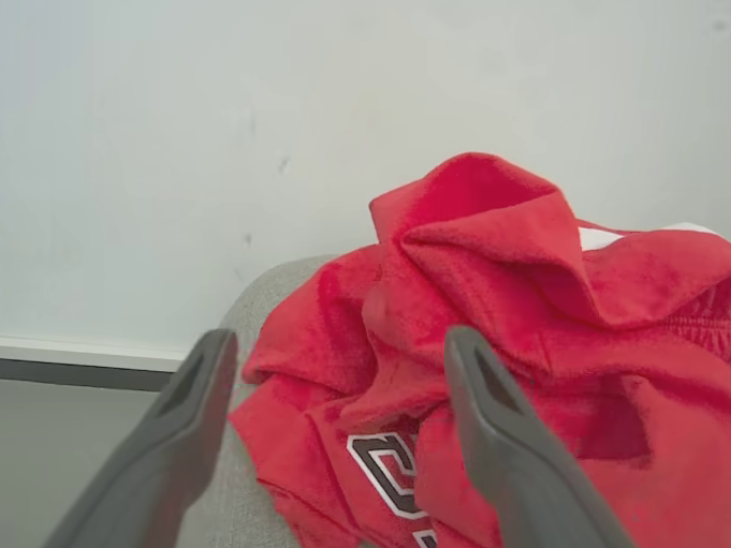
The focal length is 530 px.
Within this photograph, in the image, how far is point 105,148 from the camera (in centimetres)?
51.2

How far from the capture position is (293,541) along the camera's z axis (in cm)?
21.3

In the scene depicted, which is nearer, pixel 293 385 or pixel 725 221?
pixel 293 385

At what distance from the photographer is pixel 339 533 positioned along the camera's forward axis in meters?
0.198

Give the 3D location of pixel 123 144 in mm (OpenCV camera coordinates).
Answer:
(-234, -125, 510)

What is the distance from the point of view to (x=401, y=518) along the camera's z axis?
0.613 feet

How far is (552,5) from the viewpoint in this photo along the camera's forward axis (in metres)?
0.461

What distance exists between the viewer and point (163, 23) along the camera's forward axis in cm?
46.0

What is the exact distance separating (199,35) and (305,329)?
32.3 cm

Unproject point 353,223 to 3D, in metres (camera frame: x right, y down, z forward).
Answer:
(-0.014, -0.053, 0.564)

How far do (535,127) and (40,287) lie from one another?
567 millimetres

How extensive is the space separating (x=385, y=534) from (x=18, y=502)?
0.523 meters

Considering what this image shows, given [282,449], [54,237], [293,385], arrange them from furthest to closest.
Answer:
[54,237], [293,385], [282,449]

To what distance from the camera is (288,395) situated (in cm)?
25.9

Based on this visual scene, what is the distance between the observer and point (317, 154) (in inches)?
20.65

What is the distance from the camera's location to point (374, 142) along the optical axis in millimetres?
520

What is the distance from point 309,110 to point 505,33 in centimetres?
18.5

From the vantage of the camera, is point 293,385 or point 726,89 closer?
point 293,385

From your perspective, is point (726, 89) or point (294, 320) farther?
point (726, 89)

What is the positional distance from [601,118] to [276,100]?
30.8 centimetres

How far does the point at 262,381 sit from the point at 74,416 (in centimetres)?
47.5

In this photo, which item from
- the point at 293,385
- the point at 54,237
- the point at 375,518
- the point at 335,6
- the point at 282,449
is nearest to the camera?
the point at 375,518

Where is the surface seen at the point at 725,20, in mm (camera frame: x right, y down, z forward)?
(310, -218, 463)
